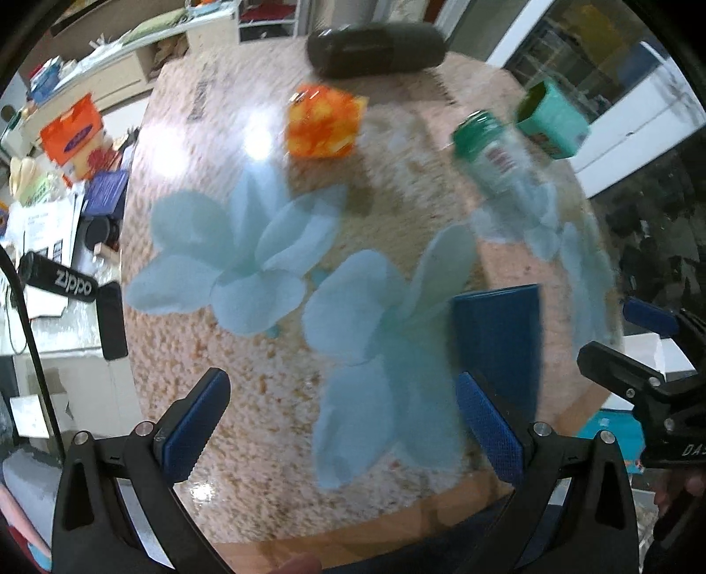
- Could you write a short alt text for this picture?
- A wide-angle view from a gripper above a speckled table with large pale blue flower designs and a few small items on it, in a cluttered room.
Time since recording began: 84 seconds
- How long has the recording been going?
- 84 seconds
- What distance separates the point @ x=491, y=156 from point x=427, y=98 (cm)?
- Approximately 14.0 centimetres.
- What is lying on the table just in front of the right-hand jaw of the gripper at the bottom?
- It is a flat, dark blue rectangular object that looks like a notebook or wallet.
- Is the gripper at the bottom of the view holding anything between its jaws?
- No, its jaws are open with nothing gripped between them.
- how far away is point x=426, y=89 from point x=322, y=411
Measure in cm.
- They're about 39.6 centimetres apart.
